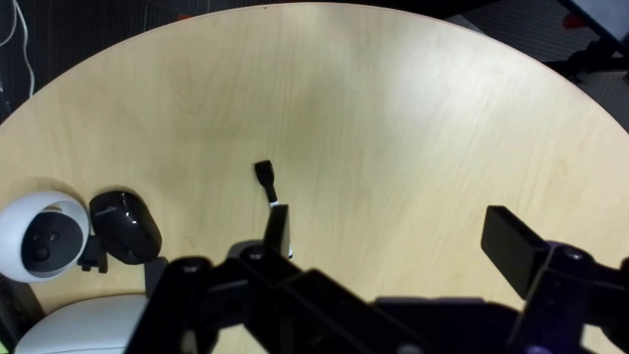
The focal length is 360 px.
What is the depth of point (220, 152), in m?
0.403
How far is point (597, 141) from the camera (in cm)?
39.9
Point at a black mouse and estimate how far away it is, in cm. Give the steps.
Pixel: (123, 222)
Edges: (106, 192), (143, 263)
Apparent span = √((143 - 106)² + (263 - 192)²) = 80 px
Real span ≈ 9.3 cm
Depth = focal length · real span / apparent span = 360 · 9.3 / 80 = 41.9 cm
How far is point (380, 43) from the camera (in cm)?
36.6
